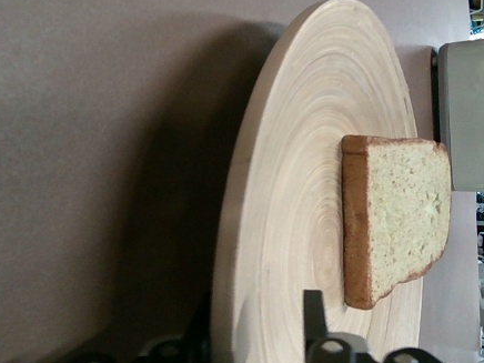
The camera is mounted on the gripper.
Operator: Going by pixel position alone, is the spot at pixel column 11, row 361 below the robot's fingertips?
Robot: yes
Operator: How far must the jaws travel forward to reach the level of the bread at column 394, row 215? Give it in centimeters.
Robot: 12.3 centimeters
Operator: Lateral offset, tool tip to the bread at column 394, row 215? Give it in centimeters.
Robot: 7.8 centimeters to the right
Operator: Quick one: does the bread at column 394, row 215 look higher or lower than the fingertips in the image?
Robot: higher
